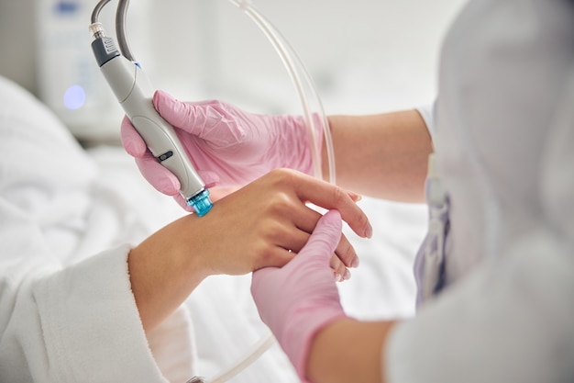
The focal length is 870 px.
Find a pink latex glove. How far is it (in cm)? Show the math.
Pixel: (224, 144)
Endpoints: (123, 144), (321, 144)
Size in the image = 321 - 123 = 198 px
Real size: about 16.0 cm
Depth = focal length * real size / size in the image = 870 * 16.0 / 198 = 70.3 cm
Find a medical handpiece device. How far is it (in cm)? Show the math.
Pixel: (149, 117)
Endpoints: (92, 23), (205, 212)
Size in the image = sqrt((205 - 92)^2 + (212 - 23)^2) = 220 px
Real size: about 16.5 cm
Depth = focal length * real size / size in the image = 870 * 16.5 / 220 = 65.2 cm
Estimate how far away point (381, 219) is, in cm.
101.1
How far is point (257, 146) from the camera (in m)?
0.72
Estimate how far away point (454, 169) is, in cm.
52.1
